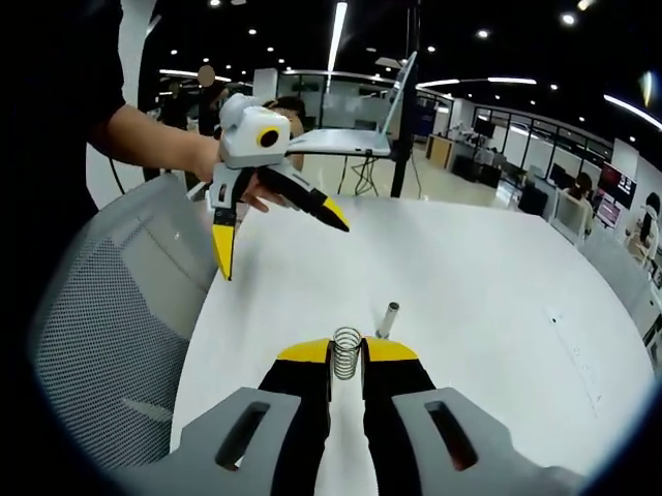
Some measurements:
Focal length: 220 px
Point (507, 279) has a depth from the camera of 0.348 metres.
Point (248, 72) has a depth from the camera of 4.167 metres.
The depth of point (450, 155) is 4.267 metres.
